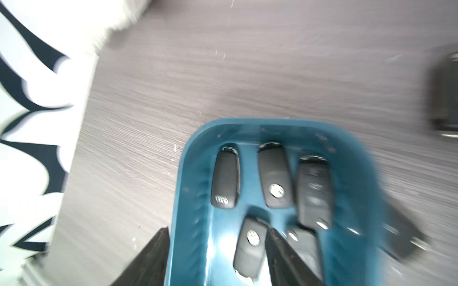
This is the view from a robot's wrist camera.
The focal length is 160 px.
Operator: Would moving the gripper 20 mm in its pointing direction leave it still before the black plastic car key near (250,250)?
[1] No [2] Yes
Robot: 2
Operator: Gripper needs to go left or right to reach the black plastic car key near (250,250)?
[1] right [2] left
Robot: 1
